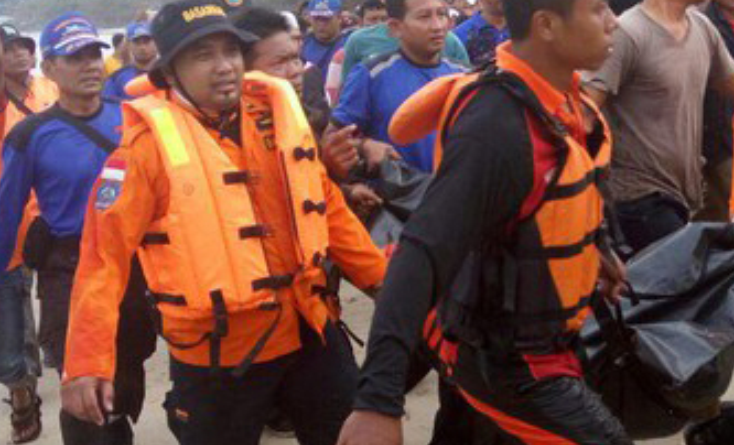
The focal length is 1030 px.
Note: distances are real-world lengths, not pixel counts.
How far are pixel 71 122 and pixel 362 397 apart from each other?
315 centimetres

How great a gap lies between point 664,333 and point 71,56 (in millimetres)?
3107

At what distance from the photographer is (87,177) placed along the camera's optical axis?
4.85 m

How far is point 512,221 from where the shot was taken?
2.47 metres

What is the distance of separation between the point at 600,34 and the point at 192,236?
1.39 meters

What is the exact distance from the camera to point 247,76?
12.0 ft

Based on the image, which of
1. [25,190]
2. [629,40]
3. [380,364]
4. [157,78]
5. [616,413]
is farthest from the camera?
[25,190]

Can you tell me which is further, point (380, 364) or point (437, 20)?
point (437, 20)

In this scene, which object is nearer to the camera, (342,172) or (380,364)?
(380,364)

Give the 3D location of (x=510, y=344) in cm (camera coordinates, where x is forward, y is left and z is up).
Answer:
(254, -36, -31)

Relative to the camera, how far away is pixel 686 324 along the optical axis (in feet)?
9.64

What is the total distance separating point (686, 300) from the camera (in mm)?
3040

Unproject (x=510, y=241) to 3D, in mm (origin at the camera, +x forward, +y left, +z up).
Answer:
(2494, -350, -46)

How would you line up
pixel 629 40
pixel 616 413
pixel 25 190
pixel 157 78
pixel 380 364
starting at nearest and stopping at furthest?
pixel 380 364
pixel 616 413
pixel 157 78
pixel 629 40
pixel 25 190

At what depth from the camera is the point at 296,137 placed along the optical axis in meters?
3.42

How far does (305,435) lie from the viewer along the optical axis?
353cm

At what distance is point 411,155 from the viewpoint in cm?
492

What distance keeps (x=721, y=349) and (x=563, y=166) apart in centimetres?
83

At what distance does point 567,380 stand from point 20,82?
15.4ft

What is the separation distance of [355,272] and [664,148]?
1.44 metres

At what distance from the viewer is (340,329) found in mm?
3680

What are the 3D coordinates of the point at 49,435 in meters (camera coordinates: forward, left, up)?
(6.37, 1.88, -1.28)
